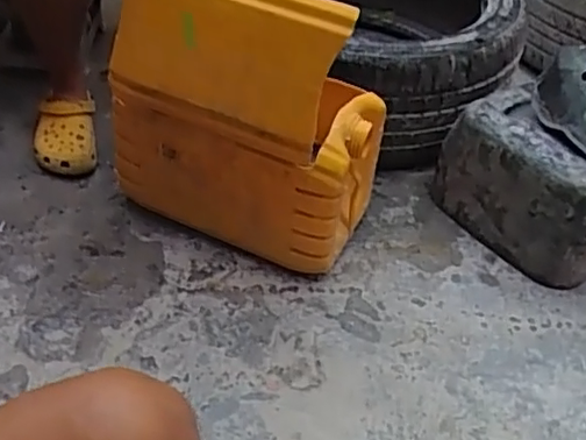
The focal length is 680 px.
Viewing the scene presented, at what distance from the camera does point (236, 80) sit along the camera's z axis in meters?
0.93

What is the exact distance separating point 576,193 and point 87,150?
0.84m

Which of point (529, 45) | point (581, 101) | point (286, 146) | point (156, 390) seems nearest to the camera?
point (156, 390)

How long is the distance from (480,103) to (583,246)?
0.967ft

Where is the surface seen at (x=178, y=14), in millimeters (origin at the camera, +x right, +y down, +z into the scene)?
(-156, -280, 919)

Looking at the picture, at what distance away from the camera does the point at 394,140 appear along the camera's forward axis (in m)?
1.27

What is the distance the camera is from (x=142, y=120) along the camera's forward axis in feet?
3.37

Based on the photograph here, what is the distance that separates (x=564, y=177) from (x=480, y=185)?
0.14 meters

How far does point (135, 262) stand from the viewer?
3.620 ft

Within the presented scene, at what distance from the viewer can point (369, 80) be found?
1168 millimetres

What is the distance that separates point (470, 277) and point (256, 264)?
0.35 meters

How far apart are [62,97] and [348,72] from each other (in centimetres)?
53.8

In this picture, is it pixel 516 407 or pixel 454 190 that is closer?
pixel 516 407

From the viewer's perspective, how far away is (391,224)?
4.002ft

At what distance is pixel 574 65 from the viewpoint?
3.672 feet

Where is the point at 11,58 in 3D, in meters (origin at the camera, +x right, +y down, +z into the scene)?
(-0.608, -0.347, 1.451)

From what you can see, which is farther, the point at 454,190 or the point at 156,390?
the point at 454,190

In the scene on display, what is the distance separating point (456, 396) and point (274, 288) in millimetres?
316

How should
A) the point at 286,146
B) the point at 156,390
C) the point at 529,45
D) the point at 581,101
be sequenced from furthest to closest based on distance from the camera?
the point at 529,45
the point at 581,101
the point at 286,146
the point at 156,390

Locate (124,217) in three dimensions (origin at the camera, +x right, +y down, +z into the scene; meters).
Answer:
(-0.292, -0.005, 1.178)

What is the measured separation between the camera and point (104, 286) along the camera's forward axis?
1.05 metres

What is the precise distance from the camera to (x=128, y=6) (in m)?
0.95
